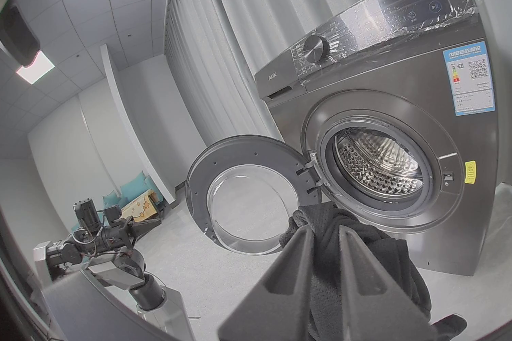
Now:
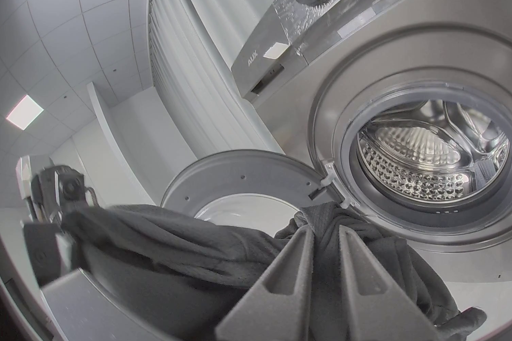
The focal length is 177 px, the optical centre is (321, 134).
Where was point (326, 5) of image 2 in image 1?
[321, 64]
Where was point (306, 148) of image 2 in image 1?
[299, 141]
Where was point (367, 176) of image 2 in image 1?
[337, 164]
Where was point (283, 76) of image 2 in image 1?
[291, 94]
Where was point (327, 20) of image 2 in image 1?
[321, 72]
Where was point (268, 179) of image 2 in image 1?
[271, 157]
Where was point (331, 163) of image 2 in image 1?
[314, 153]
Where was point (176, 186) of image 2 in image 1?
[208, 153]
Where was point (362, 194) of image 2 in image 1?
[332, 177]
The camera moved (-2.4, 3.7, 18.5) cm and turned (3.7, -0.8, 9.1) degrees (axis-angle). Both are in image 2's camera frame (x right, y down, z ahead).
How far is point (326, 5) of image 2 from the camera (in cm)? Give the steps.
In image 1: (321, 64)
Lens distortion: too large to triangulate
Depth ≈ 19.0 cm
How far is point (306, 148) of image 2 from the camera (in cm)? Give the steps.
In image 1: (299, 141)
Lens distortion: small
Without the rotation = (299, 141) rotated by (-3.7, 0.8, -9.1) degrees = (304, 156)
Parallax in y = 156 - 148 = 8 px, too small to triangulate
Depth ≈ 38.6 cm
